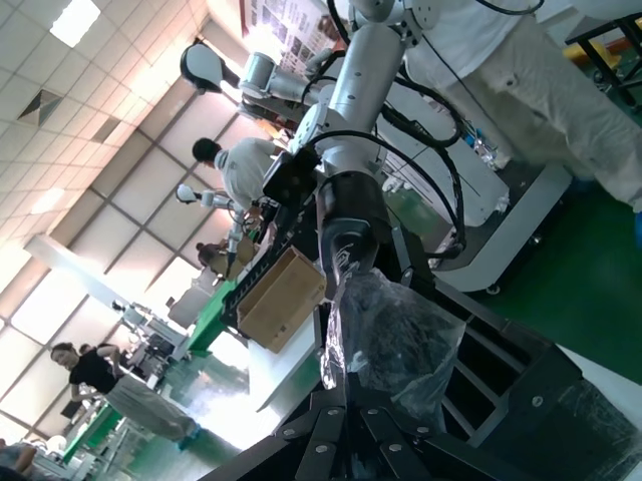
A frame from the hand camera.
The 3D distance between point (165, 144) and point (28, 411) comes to 4.61 meters.
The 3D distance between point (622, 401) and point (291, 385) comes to 0.90 meters.
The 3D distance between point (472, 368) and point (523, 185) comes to 1.40 meters.
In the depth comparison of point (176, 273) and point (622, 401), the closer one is point (622, 401).
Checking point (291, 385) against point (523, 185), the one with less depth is point (291, 385).
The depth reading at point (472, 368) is 0.45 meters.
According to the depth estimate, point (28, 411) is 5.93 meters from the camera.
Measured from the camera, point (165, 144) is 6.43 meters away.
